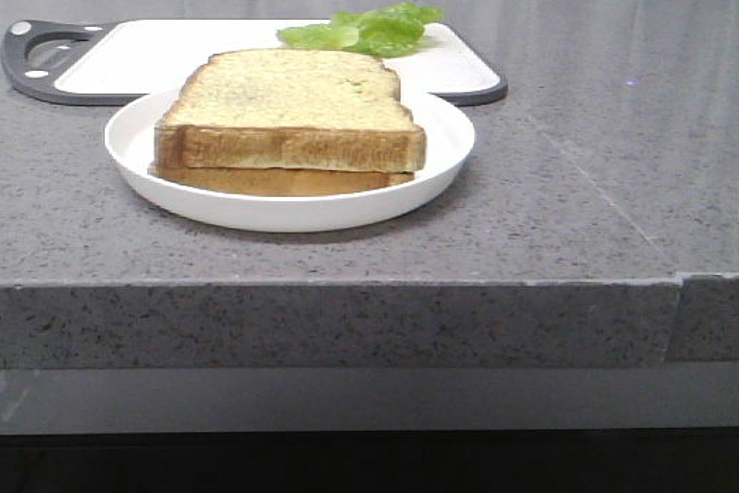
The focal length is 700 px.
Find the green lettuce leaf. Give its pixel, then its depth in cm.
(384, 31), 54.5 cm
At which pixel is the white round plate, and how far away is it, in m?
(135, 129), 0.378 m
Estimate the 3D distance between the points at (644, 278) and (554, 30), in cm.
66.7
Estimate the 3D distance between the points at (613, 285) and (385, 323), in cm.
8.6
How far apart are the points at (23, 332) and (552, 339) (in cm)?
20.4
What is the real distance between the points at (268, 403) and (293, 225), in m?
0.084
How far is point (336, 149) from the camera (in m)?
0.291
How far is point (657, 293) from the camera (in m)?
0.261
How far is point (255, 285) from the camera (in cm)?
26.1
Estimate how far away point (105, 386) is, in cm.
30.1
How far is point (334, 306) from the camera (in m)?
0.263
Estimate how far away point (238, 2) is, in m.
0.849
